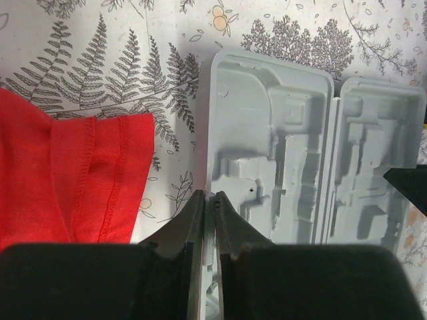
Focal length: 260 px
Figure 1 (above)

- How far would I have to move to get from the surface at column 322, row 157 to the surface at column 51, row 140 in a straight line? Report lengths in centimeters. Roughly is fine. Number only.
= 19
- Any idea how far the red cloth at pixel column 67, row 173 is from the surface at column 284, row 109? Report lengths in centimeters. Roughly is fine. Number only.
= 16
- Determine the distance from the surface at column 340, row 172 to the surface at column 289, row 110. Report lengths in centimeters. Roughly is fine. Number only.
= 9
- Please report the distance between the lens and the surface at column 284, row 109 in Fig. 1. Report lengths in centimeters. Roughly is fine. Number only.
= 20
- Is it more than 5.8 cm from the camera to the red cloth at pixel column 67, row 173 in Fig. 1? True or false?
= true
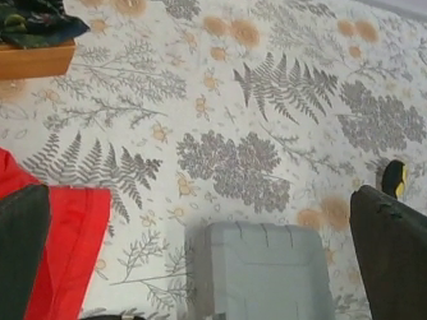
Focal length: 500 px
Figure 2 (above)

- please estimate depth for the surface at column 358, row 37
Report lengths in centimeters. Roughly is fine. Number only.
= 69
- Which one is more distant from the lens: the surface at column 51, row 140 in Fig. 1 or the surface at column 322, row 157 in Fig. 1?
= surface at column 322, row 157 in Fig. 1
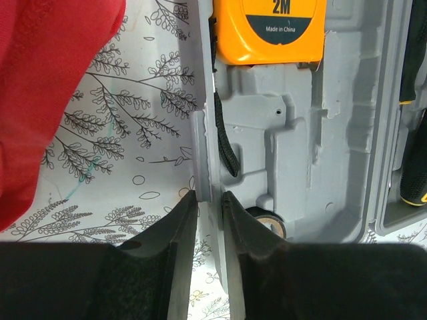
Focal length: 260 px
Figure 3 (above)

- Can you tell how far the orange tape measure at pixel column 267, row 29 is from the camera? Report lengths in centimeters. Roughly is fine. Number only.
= 12
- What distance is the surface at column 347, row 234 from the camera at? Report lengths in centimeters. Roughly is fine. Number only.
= 19
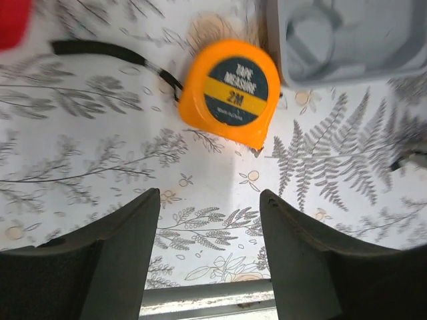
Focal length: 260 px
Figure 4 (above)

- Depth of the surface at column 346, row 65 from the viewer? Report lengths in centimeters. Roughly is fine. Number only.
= 17
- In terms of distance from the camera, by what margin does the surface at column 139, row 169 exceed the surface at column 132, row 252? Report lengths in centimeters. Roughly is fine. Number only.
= 7
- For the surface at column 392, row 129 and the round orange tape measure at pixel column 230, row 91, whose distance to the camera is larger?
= surface at column 392, row 129
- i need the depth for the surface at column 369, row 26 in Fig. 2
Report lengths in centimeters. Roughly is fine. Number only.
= 72
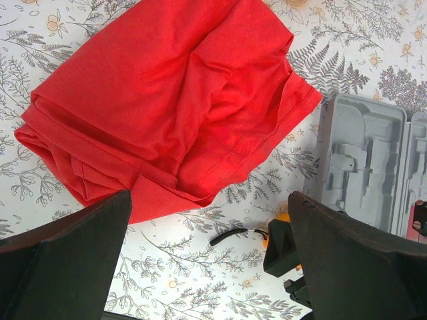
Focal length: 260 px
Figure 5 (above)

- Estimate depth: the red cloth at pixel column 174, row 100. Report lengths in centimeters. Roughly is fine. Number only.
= 29
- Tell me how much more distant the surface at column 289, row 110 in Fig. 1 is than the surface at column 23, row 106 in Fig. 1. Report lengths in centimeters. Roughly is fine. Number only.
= 7
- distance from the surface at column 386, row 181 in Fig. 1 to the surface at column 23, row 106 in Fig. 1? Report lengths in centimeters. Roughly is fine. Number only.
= 32
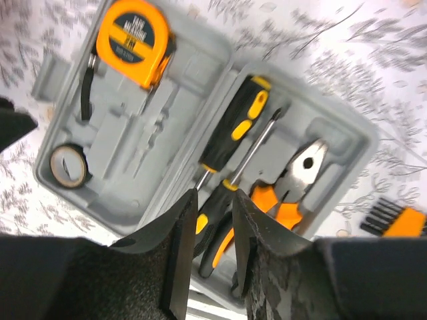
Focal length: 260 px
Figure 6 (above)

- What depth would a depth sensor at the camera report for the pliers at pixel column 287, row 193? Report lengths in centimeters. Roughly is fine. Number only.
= 21
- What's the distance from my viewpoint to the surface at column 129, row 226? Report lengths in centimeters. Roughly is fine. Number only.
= 25
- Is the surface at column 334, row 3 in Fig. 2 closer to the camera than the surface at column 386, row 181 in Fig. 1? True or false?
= false
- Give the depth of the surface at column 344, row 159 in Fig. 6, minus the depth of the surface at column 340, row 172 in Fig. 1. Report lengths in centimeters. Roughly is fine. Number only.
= -3
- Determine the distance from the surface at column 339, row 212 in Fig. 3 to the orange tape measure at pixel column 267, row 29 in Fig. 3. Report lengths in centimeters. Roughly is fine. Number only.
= 15
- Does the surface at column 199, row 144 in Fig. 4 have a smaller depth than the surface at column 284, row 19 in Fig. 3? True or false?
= false
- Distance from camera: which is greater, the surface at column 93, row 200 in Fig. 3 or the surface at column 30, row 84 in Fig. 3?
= surface at column 93, row 200 in Fig. 3
